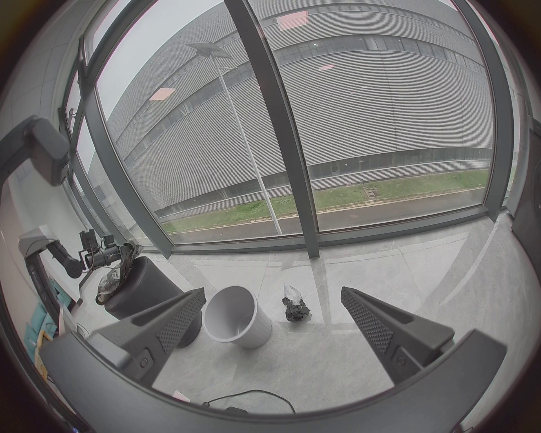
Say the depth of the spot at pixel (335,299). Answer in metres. 0.556 metres.
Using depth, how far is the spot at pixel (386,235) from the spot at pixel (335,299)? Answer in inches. 17.7 inches.
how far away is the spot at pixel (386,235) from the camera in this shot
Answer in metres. 0.662 metres.
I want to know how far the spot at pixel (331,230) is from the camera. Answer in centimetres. 80.5 centimetres.
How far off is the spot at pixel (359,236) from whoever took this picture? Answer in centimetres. 70.6 centimetres.
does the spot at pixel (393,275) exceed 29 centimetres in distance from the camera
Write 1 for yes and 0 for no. 1
